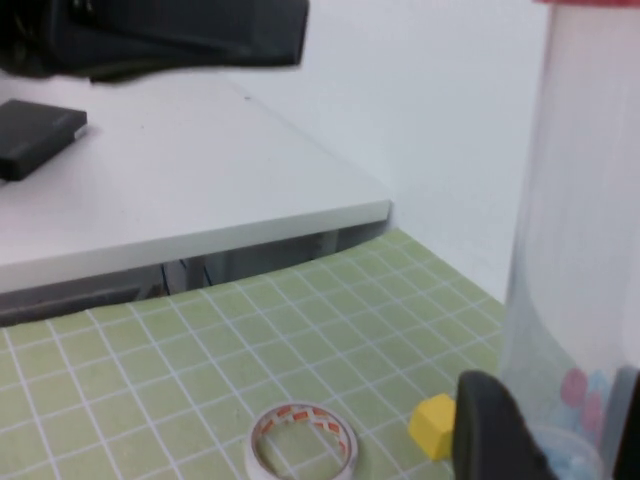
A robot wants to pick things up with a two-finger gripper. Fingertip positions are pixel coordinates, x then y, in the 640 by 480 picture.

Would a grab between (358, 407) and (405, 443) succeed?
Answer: No

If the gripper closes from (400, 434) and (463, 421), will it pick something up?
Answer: Yes

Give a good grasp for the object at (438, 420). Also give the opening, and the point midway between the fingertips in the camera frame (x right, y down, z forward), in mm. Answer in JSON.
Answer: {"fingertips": [[398, 417], [457, 441]], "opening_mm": 52, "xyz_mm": [99, 156, 520]}

